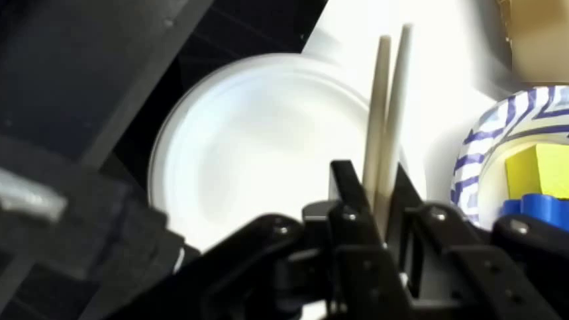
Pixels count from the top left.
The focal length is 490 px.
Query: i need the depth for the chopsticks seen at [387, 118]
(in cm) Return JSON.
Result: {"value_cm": 15.2}
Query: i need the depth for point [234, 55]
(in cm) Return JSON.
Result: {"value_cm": 113.8}
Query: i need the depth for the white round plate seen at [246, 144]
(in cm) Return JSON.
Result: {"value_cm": 27.9}
